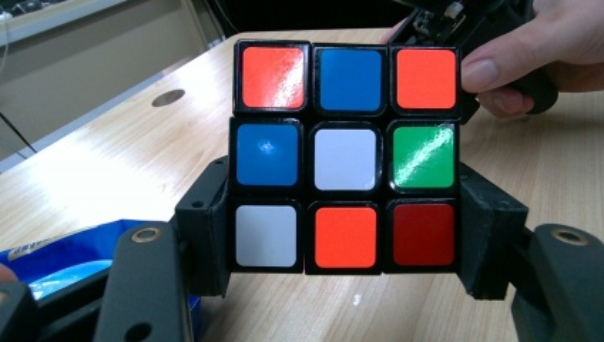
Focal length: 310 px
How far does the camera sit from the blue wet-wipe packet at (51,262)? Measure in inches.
7.2in or so.
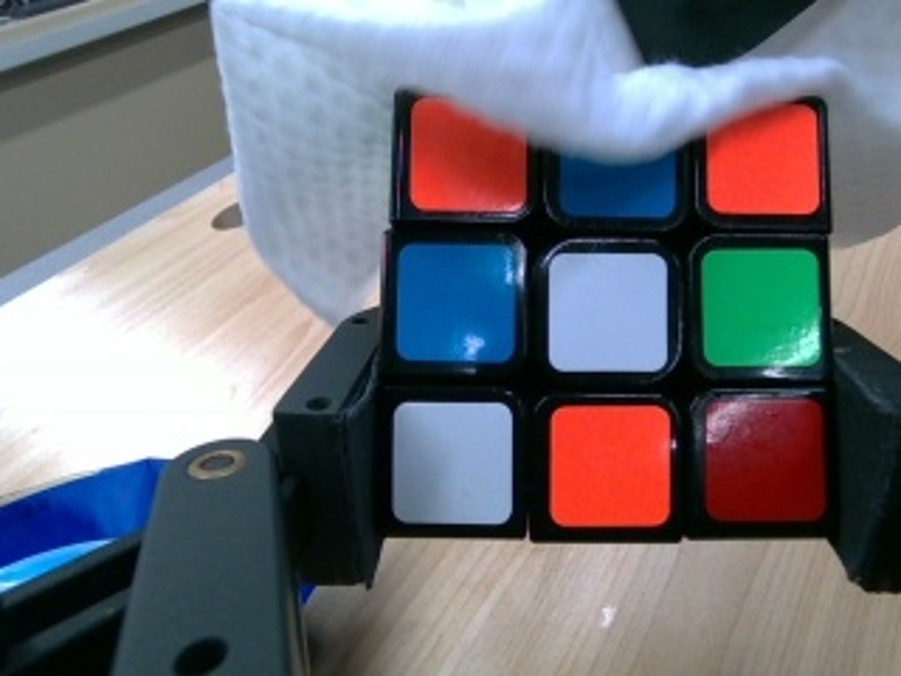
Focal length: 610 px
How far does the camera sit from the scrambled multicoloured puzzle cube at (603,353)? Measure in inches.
3.1in or so.
